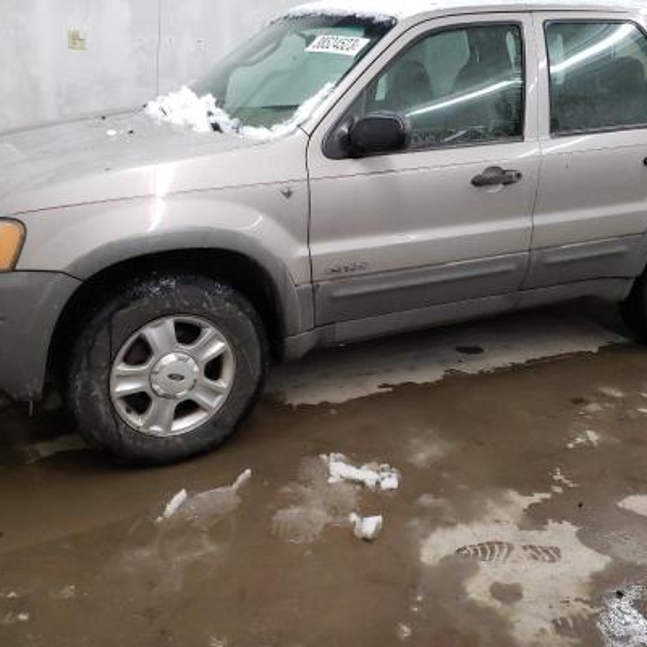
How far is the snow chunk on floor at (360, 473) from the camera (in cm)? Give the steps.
Edges: (325, 466), (399, 477)
True size: about 29.8 cm
Apparent size = sqrt((399 - 325)^2 + (477 - 466)^2) = 75 px
Focal length: about 810 px
Depth = focal length * true size / apparent size = 810 * 29.8 / 75 = 321.8 cm
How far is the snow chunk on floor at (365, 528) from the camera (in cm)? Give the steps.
Edges: (348, 520), (383, 520)
True size: about 12.1 cm
Apparent size = 383 - 348 = 35 px
Depth = focal length * true size / apparent size = 810 * 12.1 / 35 = 280.0 cm
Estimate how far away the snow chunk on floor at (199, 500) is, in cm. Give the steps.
Edges: (155, 521), (251, 469)
True size: about 40.0 cm
Apparent size = sqrt((251 - 155)^2 + (521 - 469)^2) = 109 px
Depth = focal length * true size / apparent size = 810 * 40.0 / 109 = 297.2 cm
